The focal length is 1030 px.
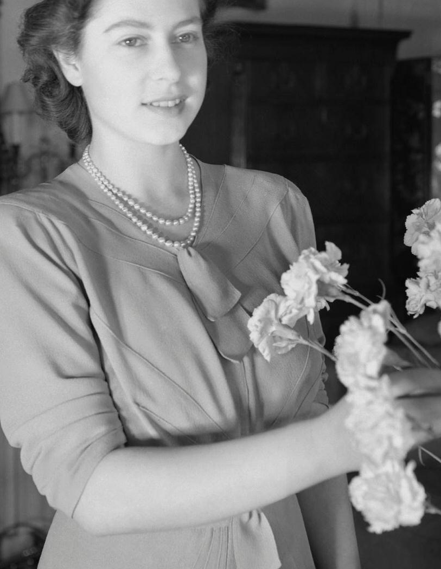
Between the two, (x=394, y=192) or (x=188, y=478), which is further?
(x=394, y=192)

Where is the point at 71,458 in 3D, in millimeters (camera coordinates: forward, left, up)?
(1115, 161, -189)

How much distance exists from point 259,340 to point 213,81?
808 mm

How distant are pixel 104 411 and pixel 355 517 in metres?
2.34

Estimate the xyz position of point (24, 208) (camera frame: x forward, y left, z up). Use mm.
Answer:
(1288, 247, 95)

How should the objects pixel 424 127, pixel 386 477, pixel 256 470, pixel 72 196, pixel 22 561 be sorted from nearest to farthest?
pixel 386 477 < pixel 256 470 < pixel 72 196 < pixel 22 561 < pixel 424 127

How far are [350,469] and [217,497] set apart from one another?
5.9 inches

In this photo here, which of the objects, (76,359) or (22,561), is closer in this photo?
(76,359)

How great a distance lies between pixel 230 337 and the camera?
1.33 meters

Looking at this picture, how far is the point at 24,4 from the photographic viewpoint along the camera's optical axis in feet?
14.0

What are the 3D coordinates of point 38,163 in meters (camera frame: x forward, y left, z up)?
(4.17, 0.74, 0.49)

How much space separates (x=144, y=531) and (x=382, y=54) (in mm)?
4170

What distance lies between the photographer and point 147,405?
1.24 m

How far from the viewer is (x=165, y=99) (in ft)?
4.19

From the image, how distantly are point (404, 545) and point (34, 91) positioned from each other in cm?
200

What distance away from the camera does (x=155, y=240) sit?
1.37 metres

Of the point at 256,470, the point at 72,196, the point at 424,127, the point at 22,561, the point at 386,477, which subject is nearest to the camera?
the point at 386,477

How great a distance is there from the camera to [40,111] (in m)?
1.58

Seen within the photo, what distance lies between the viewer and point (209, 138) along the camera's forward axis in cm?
455

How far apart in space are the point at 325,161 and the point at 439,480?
198cm

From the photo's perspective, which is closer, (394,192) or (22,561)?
(22,561)

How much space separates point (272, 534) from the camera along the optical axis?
1.29 meters

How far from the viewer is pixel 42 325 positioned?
119 cm
